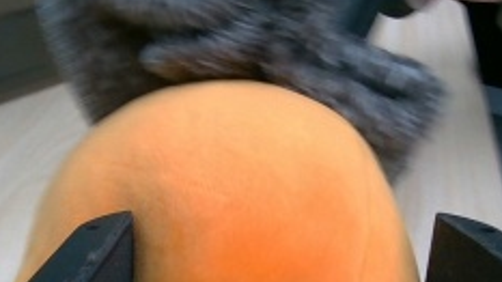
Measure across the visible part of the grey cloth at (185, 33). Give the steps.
Physical span ≈ 11.3 cm
Edges: (39, 9), (432, 76)
Span in the image = √((432 - 39)² + (76 - 9)²) = 399 px
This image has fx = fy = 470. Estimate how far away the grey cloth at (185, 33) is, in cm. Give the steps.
Distance from the camera = focal length · physical span / span in the image = 470 · 11.3 / 399 = 13.3 cm
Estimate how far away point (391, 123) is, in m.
0.127
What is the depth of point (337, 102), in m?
0.127
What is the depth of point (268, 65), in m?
0.129
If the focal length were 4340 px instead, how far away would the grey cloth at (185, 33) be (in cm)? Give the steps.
Distance from the camera = focal length · physical span / span in the image = 4340 · 11.3 / 399 = 122.9 cm
